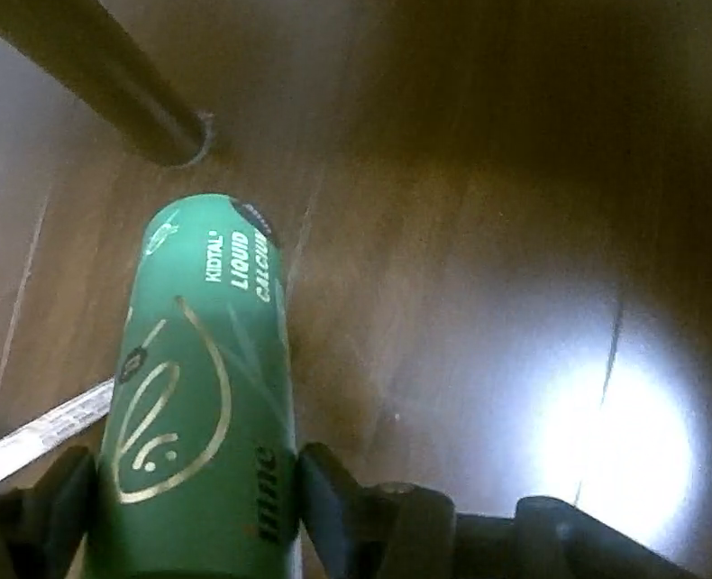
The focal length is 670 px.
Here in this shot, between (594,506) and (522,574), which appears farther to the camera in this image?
(594,506)

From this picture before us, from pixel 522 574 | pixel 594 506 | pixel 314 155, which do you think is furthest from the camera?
pixel 314 155

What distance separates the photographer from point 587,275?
0.273m

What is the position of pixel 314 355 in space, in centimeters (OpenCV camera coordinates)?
(-1.7, 2.8, 28.6)

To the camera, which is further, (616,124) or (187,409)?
(616,124)

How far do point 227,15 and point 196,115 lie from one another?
0.208 ft

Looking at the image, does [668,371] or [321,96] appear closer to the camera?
[668,371]

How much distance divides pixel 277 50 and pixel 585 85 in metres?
0.149

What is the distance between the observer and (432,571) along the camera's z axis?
0.247ft

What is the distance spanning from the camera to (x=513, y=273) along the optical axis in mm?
279

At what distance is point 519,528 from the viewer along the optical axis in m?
0.087

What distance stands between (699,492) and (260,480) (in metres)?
0.221

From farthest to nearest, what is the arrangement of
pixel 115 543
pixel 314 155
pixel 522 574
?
pixel 314 155 > pixel 115 543 > pixel 522 574

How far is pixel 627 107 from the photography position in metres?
0.282

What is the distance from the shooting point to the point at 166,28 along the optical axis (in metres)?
0.328

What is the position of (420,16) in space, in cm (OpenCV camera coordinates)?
(3.6, -13.0, 30.5)

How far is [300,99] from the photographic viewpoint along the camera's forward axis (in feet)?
1.011

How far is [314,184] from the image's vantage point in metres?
0.299

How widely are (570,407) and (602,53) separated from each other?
0.523 feet

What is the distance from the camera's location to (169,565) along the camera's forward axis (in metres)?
0.095

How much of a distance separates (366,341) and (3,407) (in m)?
0.190

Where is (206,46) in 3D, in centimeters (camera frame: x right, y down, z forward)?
(-7.2, -12.5, 32.2)

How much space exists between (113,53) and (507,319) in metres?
0.188
